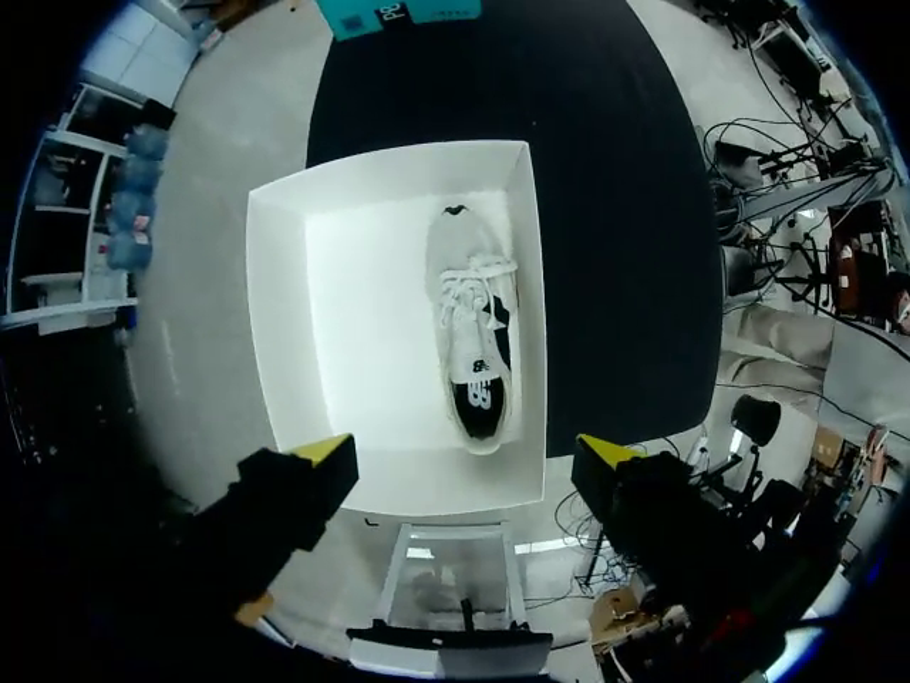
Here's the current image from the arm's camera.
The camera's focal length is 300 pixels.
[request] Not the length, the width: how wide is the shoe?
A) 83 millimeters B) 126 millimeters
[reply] A) 83 millimeters
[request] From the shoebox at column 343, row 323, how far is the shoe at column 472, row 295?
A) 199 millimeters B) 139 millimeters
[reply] A) 199 millimeters
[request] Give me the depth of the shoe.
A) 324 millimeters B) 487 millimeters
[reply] A) 324 millimeters
